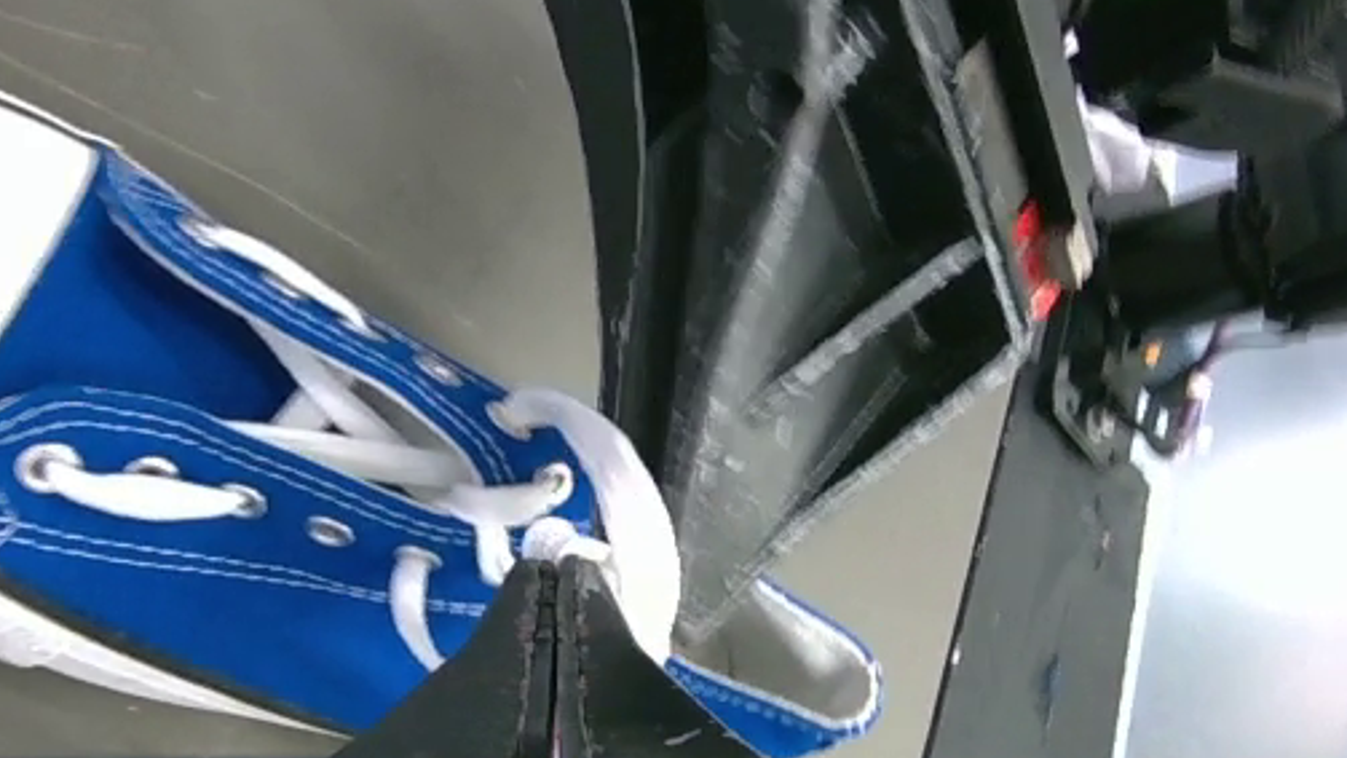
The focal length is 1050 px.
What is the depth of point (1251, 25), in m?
0.220
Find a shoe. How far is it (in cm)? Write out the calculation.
Position in the image: (68, 416)
Endpoints: (13, 662), (246, 236)
Apparent span = √((246 − 13)² + (662 − 236)²) = 486 px
True span ≈ 8.7 cm
Distance = focal length × true span ÷ apparent span = 1050 × 8.7 ÷ 486 = 18.8 cm
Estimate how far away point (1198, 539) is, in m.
0.535
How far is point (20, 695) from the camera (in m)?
0.201
